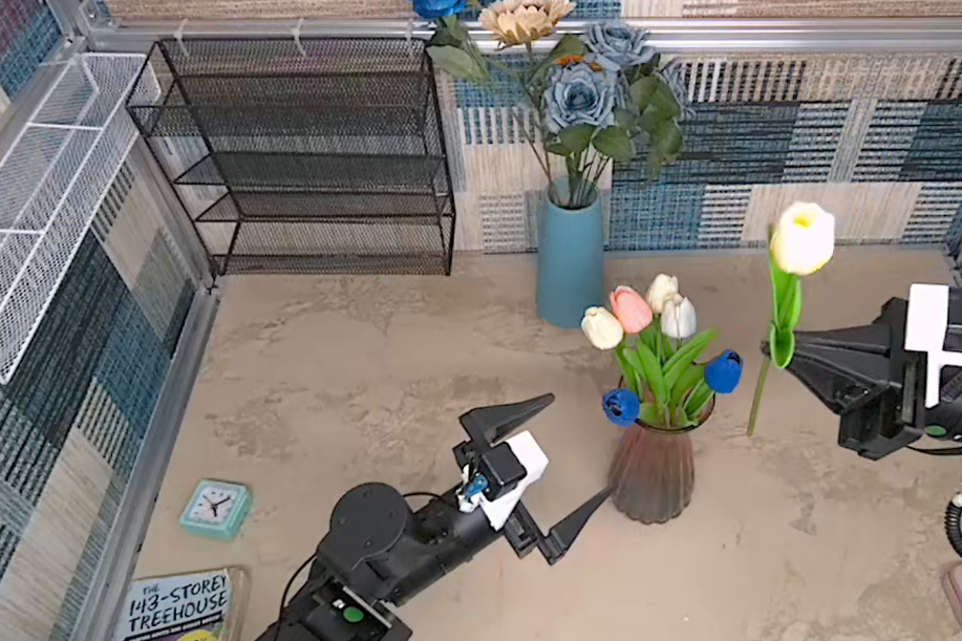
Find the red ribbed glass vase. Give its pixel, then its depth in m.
(653, 473), 0.986 m
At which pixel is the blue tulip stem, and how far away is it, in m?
(623, 407), 0.715 m
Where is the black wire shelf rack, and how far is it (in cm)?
(291, 154), 113.0 cm
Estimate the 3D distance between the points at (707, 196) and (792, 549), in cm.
54.0
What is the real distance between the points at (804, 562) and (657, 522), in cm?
17.7
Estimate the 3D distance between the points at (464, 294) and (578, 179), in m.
0.28
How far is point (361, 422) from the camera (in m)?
1.05
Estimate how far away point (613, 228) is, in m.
1.26
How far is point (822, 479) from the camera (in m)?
0.99
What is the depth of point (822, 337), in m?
0.54
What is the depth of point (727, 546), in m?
0.94
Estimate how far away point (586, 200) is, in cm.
103.2
